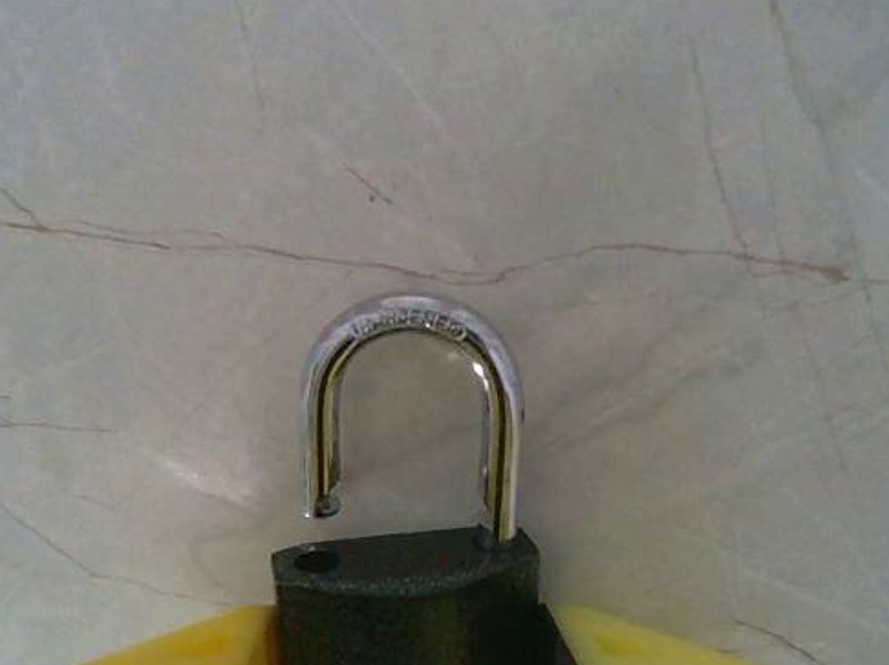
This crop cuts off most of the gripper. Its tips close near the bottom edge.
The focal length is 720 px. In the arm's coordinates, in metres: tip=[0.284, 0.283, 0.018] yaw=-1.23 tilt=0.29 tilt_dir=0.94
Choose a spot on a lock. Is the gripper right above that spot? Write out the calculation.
Lock: pixel (410, 627)
Spot straight below the gripper: (410, 644)
Gap right in the picture ≈ 0.002 m
Gap up in the picture ≈ 0.010 m
Picture right, in the arm's axes = (cos(yaw), sin(yaw)) = (cos(-1.23), sin(-1.23)) = (0.334, -0.942)
Picture up, in the arm's axes = (-sin(yaw), cos(yaw)) = (0.942, 0.334)
Move = gap right × picture right + gap up × picture up = 0.002 × (0.334, -0.942) + 0.010 × (0.942, 0.334) = (0.010, 0.001) m
Goal = tip + move = (0.284, 0.283) + (0.010, 0.001) = (0.294, 0.284) m
Distance to move = √(0.010² + 0.001²) = 0.010 m
Lined up (within 0.02 m)? 0.010 < 0.02, so yes
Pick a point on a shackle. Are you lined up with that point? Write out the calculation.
Shackle: pixel (441, 316)
Spot straight below the gripper: (410, 644)
Gap right in the picture ≈ 0.004 m
Gap up in the picture ≈ 0.042 m
Picture right, in the arm's axes = (cos(yaw), sin(yaw)) = (cos(-1.23), sin(-1.23)) = (0.334, -0.942)
Picture up, in the arm's axes = (-sin(yaw), cos(yaw)) = (0.942, 0.334)
Move = gap right × picture right + gap up × picture up = 0.004 × (0.334, -0.942) + 0.042 × (0.942, 0.334) = (0.041, 0.010) m
Goal = tip + move = (0.284, 0.283) + (0.041, 0.010) = (0.325, 0.293) m
Distance to move = √(0.041² + 0.010²) = 0.042 m
Lined up (within 0.02 m)? 0.042 ≥ 0.02, so no
